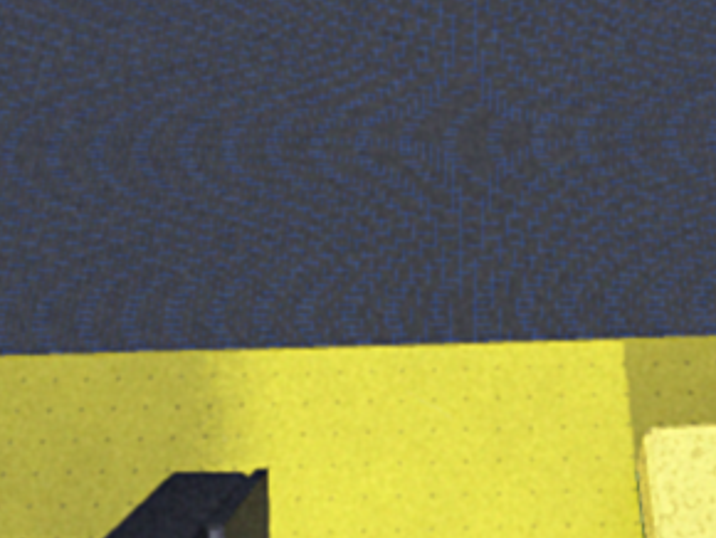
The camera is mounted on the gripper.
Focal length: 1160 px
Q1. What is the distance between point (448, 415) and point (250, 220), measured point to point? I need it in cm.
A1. Somewhere around 109.2 centimetres.

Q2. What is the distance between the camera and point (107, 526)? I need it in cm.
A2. It's roughly 38.9 centimetres from the lens.

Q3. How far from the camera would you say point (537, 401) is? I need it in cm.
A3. Approximately 38.7 centimetres.

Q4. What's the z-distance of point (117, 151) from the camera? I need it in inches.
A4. Looks like 60.6 inches.

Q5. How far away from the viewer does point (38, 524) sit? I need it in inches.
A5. Its depth is about 15.4 inches.

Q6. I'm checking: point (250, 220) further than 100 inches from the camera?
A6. no

